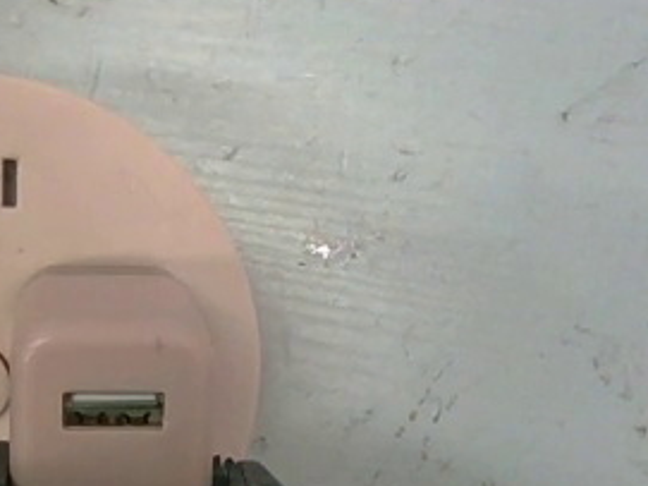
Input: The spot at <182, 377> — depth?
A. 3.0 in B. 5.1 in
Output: B. 5.1 in
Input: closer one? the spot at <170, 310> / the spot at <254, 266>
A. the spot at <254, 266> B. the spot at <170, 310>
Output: B. the spot at <170, 310>
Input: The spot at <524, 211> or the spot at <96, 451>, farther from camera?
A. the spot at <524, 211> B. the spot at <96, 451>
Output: A. the spot at <524, 211>
